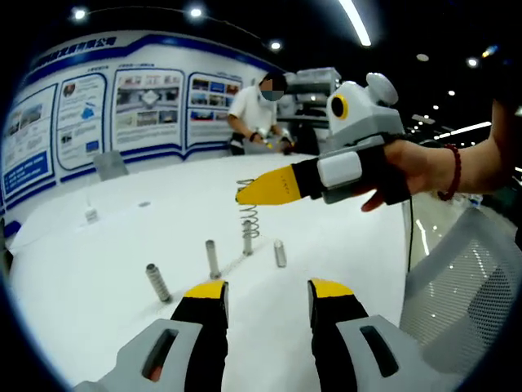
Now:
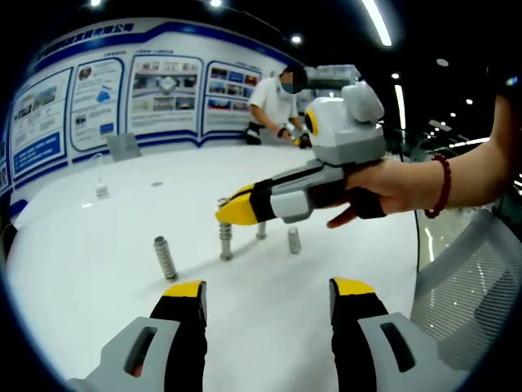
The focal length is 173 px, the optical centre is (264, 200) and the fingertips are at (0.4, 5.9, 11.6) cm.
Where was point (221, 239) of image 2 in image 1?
[209, 259]
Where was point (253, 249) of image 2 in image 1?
[240, 266]
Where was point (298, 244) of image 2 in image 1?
[284, 258]
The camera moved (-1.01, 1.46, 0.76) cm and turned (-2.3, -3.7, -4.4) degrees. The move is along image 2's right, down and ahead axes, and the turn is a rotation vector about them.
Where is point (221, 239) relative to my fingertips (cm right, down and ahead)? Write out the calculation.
Same point in image 1: (209, 259)
Lens distortion: small
With the camera's turn undone = (209, 259) rotated by (2.3, 3.7, 4.4) degrees = (218, 247)
Shift in y = 247 - 239 = 8 px, too small to triangulate
Estimated depth ≈ 20.1 cm
Right of the camera ≈ -5.2 cm
Down from the camera ≈ 4.8 cm
Offset = (right, down, depth) - fingertips = (-5.2, 4.8, 20.1) - (0.4, 5.9, 11.6) = (-5.6, -1.1, 8.5) cm
Between the fingers? no
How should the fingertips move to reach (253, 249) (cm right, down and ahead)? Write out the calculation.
Same point in image 1: (240, 266)
Lens distortion: small
With the camera's turn undone = (240, 266) rotated by (2.3, 3.7, 4.4) degrees = (247, 256)
Shift in y = 256 - 249 = 7 px, too small to triangulate
Estimated depth ≈ 23.7 cm
Right of the camera ≈ -1.6 cm
Down from the camera ≈ 7.0 cm
Offset = (right, down, depth) - fingertips = (-1.6, 7.0, 23.7) - (0.4, 5.9, 11.6) = (-2.0, 1.1, 12.1) cm
Between the fingers? no
